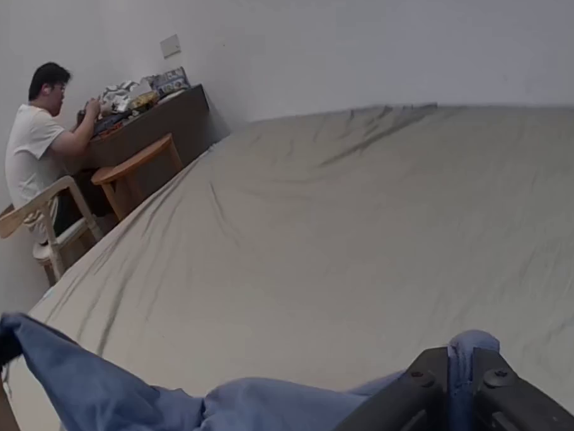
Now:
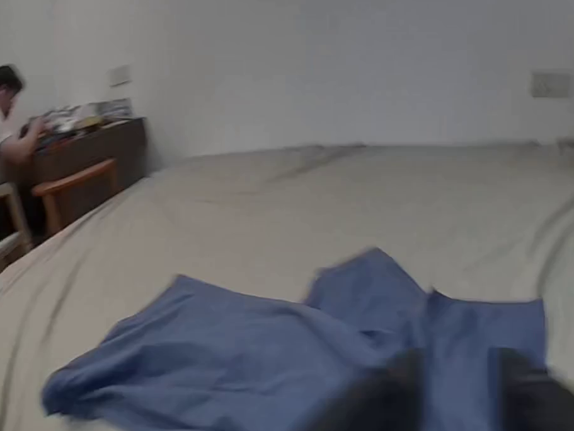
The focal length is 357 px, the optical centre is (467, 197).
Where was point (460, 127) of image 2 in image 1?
[549, 86]
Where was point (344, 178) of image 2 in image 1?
[407, 164]
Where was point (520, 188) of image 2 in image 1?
out of view
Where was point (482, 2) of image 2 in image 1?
out of view
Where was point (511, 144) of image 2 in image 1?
out of view
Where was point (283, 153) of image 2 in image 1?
[346, 118]
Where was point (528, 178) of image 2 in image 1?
out of view
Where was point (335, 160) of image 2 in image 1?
[401, 132]
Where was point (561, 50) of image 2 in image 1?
out of view
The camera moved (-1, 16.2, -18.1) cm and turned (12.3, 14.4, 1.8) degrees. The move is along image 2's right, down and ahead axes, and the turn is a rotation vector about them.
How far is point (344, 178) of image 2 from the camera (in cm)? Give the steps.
In image 1: (407, 164)
Lens distortion: small
Corrected for the turn = (407, 164) rotated by (-12.3, -14.4, -1.8) degrees = (308, 245)
Parallax in y = 245 - 178 = 67 px
Pixels from centre = 245 - 197 = 48 px
Depth = (focal length · move down - pixels from centre · move ahead) / parallax = (357 · 16.2 - 48 · (-18.1)) / 67 = (5783.4 - (-868.8)) / 67 = 6652.2 / 67 = 99.3 cm
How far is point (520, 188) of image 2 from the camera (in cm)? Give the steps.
In image 1: out of view, so can't triangulate
Depth by eye ≈ 90.7 cm
